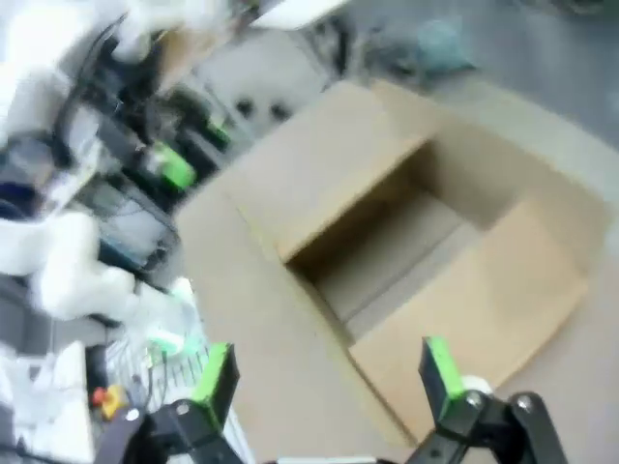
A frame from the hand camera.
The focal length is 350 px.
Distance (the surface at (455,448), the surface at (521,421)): 2.0 centimeters
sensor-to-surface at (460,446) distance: 7.6 centimeters
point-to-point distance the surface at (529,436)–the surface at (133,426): 10.6 centimeters
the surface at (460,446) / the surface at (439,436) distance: 0.8 centimeters
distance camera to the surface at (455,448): 7.6 centimeters
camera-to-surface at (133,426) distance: 8.2 centimeters
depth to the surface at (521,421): 7.3 centimeters
